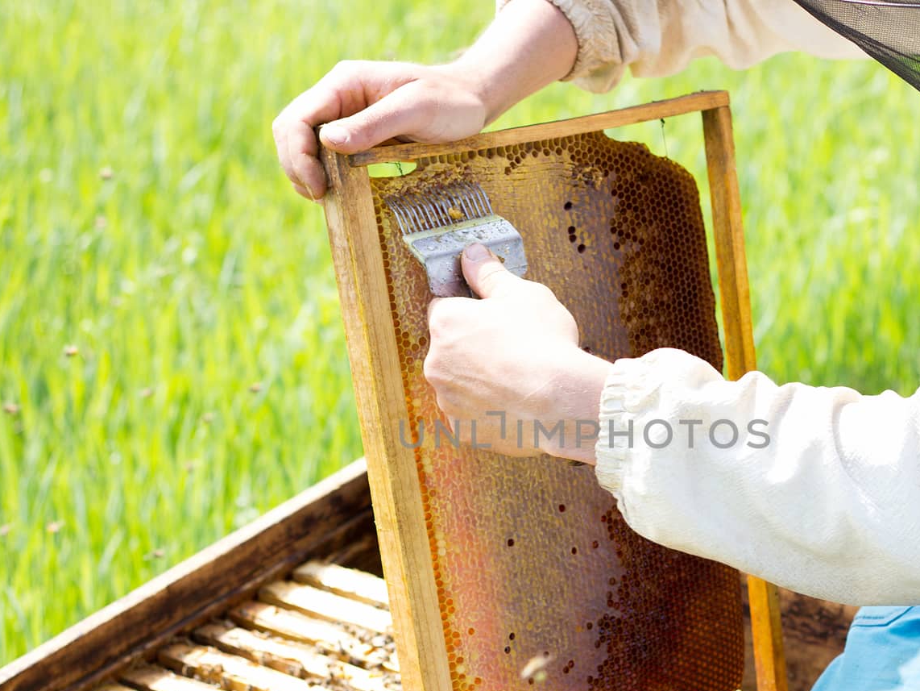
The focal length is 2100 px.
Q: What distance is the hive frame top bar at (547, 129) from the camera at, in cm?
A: 128.3 centimetres.
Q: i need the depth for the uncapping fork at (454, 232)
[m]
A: 1.246 metres.
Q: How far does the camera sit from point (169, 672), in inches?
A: 60.8 inches.
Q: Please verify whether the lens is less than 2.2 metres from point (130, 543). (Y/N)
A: Y.
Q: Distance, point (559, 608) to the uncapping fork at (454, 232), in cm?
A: 25.8 centimetres.
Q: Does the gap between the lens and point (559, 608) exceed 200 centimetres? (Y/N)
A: N.
